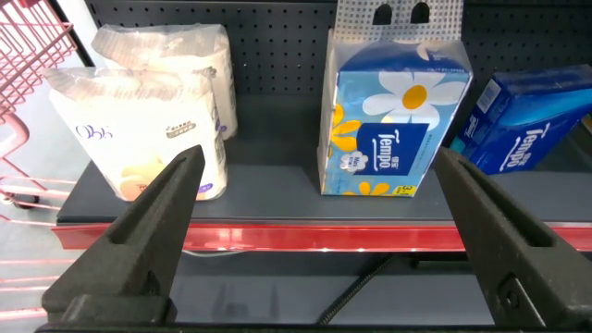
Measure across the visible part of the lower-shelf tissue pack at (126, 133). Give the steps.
Physical size ≈ 15.6 cm
Endpoints: (74, 134), (219, 132)
Size in pixels = √((219 − 74)² + (134 − 132)²) = 145 px
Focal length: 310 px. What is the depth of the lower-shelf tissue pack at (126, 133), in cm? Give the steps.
Depth = focal length × physical size / size in pixels = 310 × 15.6 / 145 = 33.4 cm
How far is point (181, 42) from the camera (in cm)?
39.7
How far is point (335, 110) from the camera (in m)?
0.314
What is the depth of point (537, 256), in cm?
7.3
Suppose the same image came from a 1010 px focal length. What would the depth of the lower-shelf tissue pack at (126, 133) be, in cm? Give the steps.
Depth = focal length × physical size / size in pixels = 1010 × 15.6 / 145 = 108.7 cm
